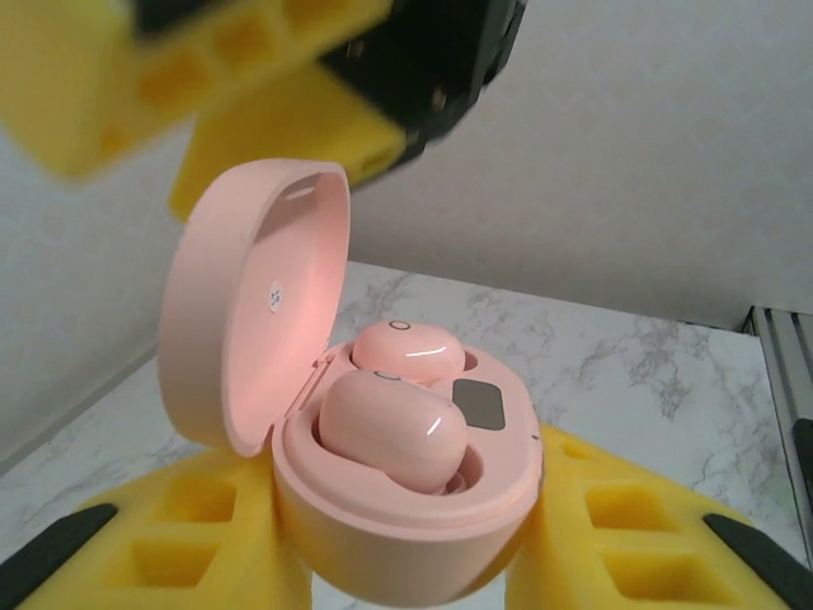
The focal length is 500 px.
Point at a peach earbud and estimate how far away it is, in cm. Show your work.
Pixel: (382, 422)
Edge pixels: (325, 394), (461, 460)
Size in the image = √((461 − 325)² + (460 − 394)²) = 151 px
Physical size ≈ 2.0 cm
Depth = focal length × physical size ÷ size in the image = 500 × 2.0 ÷ 151 = 6.6 cm
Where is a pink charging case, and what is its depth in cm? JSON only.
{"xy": [247, 369], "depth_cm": 7.1}
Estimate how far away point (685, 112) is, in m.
0.571
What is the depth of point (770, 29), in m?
0.503
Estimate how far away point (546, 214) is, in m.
0.707
